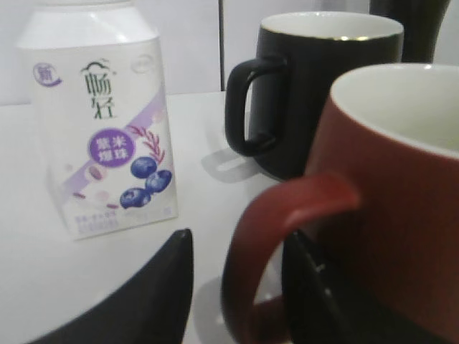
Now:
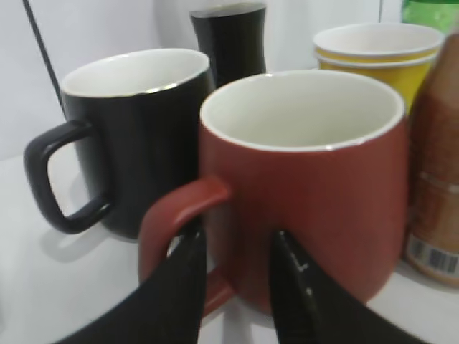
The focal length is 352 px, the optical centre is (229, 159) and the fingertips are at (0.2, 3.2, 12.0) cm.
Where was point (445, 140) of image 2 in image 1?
out of view
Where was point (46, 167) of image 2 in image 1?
[246, 92]
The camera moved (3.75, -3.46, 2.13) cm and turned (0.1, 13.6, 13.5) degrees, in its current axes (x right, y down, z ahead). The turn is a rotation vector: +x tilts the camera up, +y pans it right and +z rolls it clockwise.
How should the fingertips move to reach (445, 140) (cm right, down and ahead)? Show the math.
Same point in image 1: out of view, so can't triangulate
Estimated depth ≈ 13.6 cm
Right of the camera = (x − centre x) × depth ÷ focal length = (445 − 229) × 13.6 ÷ 352 = 8.3 cm
Down from the camera = (y − centre y) × depth ÷ focal length = (140 − 159) × 13.6 ÷ 352 = -0.7 cm
From the fingertips = (right, down, depth) − fingertips = (8.3, -0.7, 13.6) − (0.2, 3.2, 12.0) = (8.1, -3.9, 1.6) cm
Would closing now pinch that exact spot? no
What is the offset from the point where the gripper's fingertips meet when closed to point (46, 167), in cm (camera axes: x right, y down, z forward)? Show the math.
Same point in image 1: (246, 92)
Lens distortion: small
With the camera's turn undone = (246, 92) rotated by (-0.1, -13.6, -13.5) degrees = (146, 99)
Shift in x = 146 − 46 = 100 px
Pixels from centre = 146 − 229 = -83 px
Depth = (focal length × move right − pixels from centre × move ahead) ÷ shift = (352 × 3.75 − (-83) × 2.13) ÷ 100 = (1320 − (-176.79)) ÷ 100 = 1496.79 ÷ 100 = 15.0 cm
Right of the camera = (x − centre x) × depth ÷ focal length = (46 − 229) × 15.0 ÷ 352 = -7.8 cm
Down from the camera = (y − centre y) × depth ÷ focal length = (167 − 159) × 15.0 ÷ 352 = 0.3 cm
From the fingertips = (right, down, depth) − fingertips = (-7.8, 0.3, 15.0) − (0.2, 3.2, 12.0) = (-8.0, -2.9, 3.0) cm
Would closing now pinch that exact spot? no
